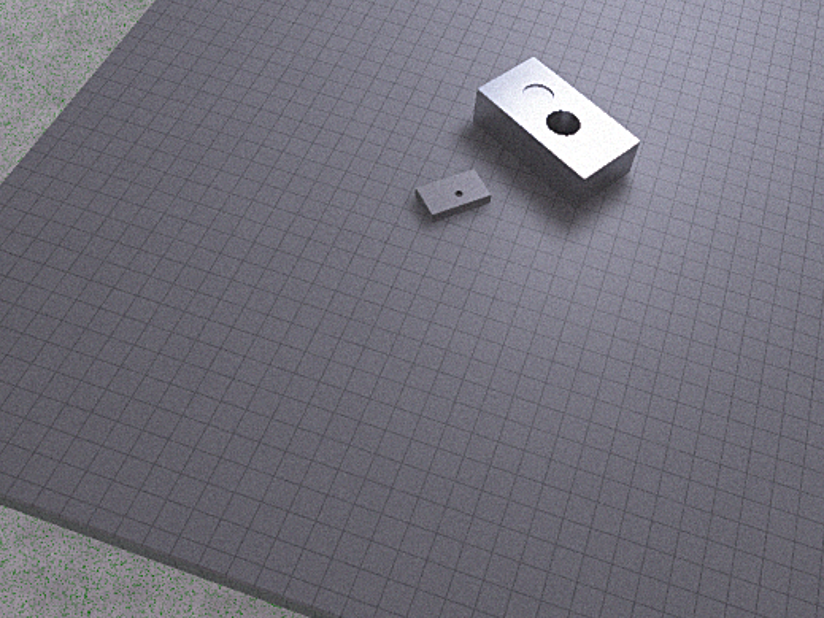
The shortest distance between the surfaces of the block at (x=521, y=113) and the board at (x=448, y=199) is 6 cm.
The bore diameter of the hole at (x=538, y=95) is 4 cm.
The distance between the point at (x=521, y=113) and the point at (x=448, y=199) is 13 cm.
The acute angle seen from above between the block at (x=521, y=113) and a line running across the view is 50 degrees.
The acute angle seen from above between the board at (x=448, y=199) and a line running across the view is 25 degrees.
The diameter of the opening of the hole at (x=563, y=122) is 4 cm.
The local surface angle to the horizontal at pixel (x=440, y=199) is 0 degrees.
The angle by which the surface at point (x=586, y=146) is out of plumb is 90 degrees.
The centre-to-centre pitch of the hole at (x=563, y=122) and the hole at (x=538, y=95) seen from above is 5 cm.
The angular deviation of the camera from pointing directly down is 33 degrees.
